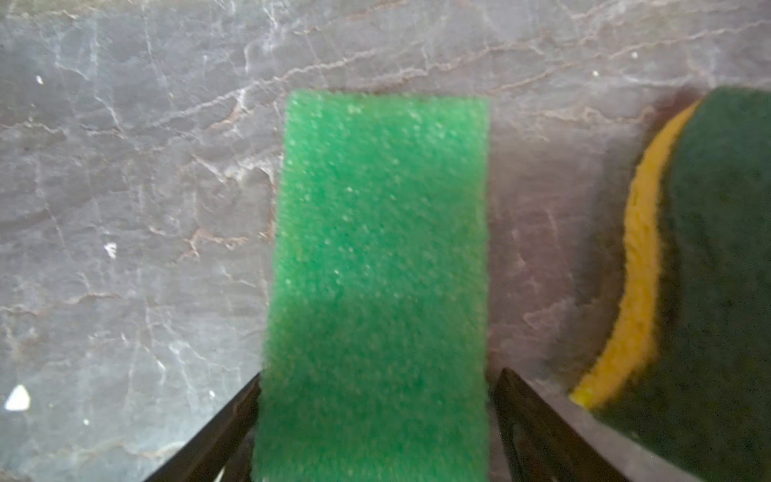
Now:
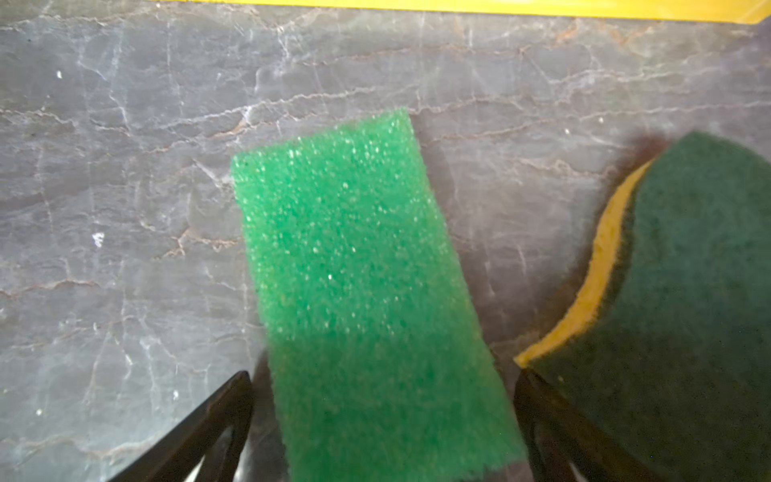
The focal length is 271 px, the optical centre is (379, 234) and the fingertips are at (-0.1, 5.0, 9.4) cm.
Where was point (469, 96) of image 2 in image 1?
[482, 46]
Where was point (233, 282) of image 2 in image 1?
[252, 279]
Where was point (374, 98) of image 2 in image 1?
[376, 62]
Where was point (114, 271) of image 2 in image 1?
[132, 280]
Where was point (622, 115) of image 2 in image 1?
[659, 46]
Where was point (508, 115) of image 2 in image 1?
[527, 62]
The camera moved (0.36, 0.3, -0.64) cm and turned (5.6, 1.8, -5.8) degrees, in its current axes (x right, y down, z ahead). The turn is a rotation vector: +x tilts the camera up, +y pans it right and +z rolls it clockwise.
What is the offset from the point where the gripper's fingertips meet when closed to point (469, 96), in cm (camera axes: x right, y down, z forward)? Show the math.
Same point in image 1: (482, 46)
Lens distortion: small, but non-square pixels can throw off triangulation
Depth by eye ≈ 12.8 cm
Right of the camera ≈ 4.2 cm
Down from the camera ≈ -6.1 cm
Offset = (right, down, depth) − fingertips = (4.2, -6.1, 12.8) − (-0.1, 5.0, 9.4) = (4.3, -11.1, 3.4) cm
Between the fingers? no
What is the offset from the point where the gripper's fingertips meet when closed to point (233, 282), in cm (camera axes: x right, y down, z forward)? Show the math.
Same point in image 1: (252, 279)
Lens distortion: small
With the camera's turn undone = (252, 279) rotated by (-5.6, -1.8, 5.8) degrees = (233, 294)
Parallax in y = 294 − 282 = 12 px
Pixels from centre = 294 − 234 = 60 px
Depth = (focal length × move down − pixels from centre × move ahead) / parallax = (271 × 0.3 − 60 × (-0.64)) / 12 = (81.3 − (-38.4)) / 12 = 119.7 / 12 = 10.0 cm
Right of the camera = (x − centre x) × depth / focal length = (233 − 379) × 10.0 / 271 = -5.4 cm
Down from the camera = (y − centre y) × depth / focal length = (282 − 234) × 10.0 / 271 = 1.8 cm
Offset = (right, down, depth) − fingertips = (-5.4, 1.8, 10.0) − (-0.1, 5.0, 9.4) = (-5.3, -3.2, 0.6) cm
Between the fingers? no
